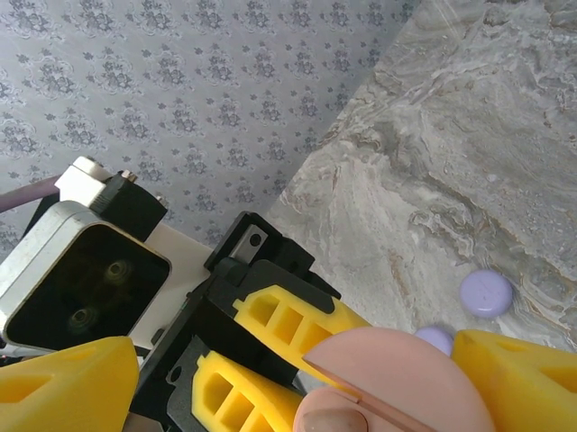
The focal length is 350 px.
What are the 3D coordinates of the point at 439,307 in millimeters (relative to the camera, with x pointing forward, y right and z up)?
(399, 170, -104)

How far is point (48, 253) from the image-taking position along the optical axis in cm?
10.3

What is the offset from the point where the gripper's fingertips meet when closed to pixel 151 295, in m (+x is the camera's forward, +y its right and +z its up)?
(0.036, -0.052, 0.006)

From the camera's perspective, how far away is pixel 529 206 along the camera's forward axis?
37.7 cm

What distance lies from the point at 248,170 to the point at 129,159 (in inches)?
9.21

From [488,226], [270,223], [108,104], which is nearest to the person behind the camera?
[488,226]

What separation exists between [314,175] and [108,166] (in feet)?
1.236

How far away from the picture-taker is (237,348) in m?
0.157

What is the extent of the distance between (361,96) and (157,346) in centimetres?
63.8

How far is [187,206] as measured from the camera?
2.392 ft

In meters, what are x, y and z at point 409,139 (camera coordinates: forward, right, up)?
(0.543, 0.186, 0.118)

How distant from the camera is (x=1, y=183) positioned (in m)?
0.572

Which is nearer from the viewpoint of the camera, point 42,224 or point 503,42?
point 42,224

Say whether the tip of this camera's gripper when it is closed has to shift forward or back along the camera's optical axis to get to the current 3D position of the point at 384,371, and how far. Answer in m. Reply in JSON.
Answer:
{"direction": "back", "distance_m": 0.018}

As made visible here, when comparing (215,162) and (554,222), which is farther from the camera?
(215,162)

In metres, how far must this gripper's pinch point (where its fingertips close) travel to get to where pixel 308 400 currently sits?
0.014

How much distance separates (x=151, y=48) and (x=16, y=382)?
2.057ft

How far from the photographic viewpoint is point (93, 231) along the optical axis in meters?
0.105

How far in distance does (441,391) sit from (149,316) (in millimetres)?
122

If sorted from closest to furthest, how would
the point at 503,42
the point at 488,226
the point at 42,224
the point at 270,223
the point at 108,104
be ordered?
the point at 42,224
the point at 488,226
the point at 503,42
the point at 108,104
the point at 270,223

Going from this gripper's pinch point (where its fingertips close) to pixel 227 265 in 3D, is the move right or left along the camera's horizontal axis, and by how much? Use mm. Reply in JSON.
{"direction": "left", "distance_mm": 27}

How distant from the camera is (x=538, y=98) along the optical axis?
42.4cm

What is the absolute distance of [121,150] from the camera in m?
0.629

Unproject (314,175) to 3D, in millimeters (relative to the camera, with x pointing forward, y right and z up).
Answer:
(679, 47, 80)

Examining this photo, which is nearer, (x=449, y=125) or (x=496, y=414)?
(x=496, y=414)

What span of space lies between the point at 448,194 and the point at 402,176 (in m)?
0.083

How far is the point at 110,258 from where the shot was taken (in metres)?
0.113
